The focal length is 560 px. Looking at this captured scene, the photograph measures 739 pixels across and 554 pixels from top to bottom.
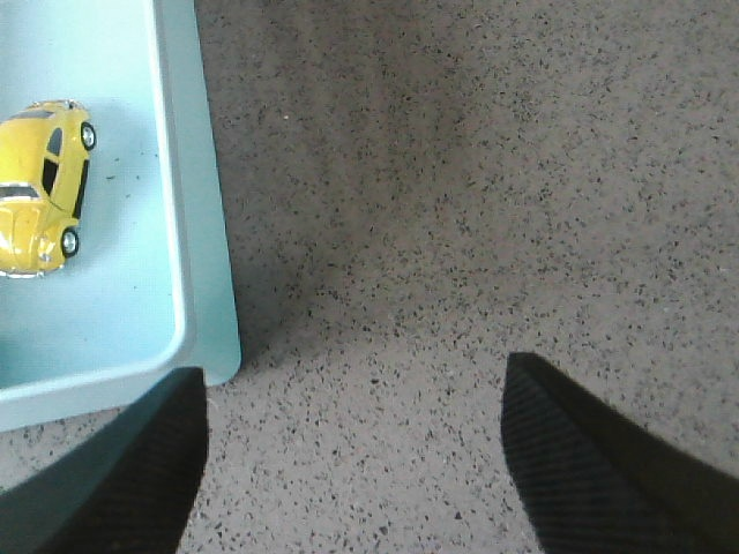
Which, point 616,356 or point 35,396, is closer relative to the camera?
point 35,396

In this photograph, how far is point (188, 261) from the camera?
0.211 m

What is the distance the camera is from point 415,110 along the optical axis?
34.3 centimetres

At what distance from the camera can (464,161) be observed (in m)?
0.329

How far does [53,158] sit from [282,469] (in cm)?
21.0

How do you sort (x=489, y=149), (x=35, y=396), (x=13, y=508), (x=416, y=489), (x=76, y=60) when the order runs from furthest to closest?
(x=76, y=60)
(x=489, y=149)
(x=416, y=489)
(x=35, y=396)
(x=13, y=508)

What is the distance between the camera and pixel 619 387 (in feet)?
0.921

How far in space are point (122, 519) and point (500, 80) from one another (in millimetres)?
322

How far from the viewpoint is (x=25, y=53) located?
15.11 inches

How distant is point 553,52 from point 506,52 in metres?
0.028

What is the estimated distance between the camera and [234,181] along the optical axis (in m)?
0.339

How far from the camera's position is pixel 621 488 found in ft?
0.238

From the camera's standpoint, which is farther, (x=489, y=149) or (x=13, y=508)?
(x=489, y=149)

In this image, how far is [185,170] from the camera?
24.3 centimetres

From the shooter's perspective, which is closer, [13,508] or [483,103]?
[13,508]

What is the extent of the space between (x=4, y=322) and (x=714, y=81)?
427 millimetres

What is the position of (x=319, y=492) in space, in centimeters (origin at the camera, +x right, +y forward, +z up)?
(-2.5, 27.6, -11.7)

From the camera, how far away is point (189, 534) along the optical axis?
0.899ft

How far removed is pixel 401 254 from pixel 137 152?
6.90 inches

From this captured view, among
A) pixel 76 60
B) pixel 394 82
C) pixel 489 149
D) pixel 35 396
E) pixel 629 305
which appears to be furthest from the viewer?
pixel 76 60

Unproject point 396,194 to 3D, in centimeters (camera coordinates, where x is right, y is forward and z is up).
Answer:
(1.5, 32.6, 3.3)

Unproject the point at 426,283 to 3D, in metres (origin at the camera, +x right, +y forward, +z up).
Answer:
(0.031, 0.307, -0.017)

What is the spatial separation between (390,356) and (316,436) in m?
0.055
